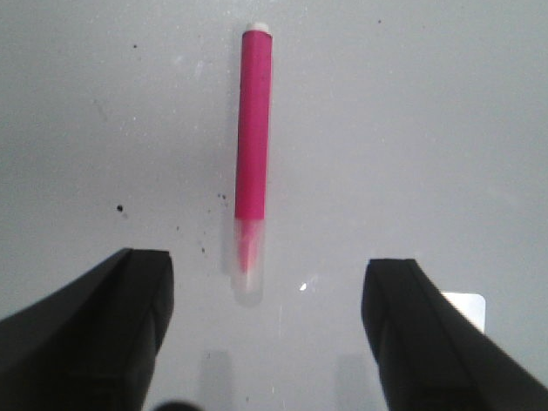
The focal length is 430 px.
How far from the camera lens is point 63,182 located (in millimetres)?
232

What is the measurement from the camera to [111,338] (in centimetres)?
8.2

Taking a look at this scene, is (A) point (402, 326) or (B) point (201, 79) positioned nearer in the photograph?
(A) point (402, 326)

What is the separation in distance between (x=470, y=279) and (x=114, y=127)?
211mm

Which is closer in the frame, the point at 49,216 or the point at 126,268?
the point at 126,268

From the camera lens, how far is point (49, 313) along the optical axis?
81 mm

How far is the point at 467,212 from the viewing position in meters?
0.235

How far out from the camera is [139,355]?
0.274ft

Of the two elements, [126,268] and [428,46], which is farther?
[428,46]

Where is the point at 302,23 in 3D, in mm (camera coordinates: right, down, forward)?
(16, -101, 232)

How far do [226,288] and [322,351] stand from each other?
0.203ft

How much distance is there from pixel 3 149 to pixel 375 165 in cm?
20.2

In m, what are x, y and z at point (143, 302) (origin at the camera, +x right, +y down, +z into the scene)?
(-0.028, 0.021, 0.093)

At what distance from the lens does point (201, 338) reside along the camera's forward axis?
0.235 m

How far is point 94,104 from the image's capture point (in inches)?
9.11

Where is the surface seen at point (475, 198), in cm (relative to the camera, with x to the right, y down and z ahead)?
(11.0, -0.4, 23.5)

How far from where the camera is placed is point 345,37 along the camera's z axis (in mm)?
233

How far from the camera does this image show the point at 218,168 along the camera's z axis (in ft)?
0.764

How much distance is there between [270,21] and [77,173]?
134mm

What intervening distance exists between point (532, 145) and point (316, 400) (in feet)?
0.598

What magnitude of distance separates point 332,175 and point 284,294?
70 mm
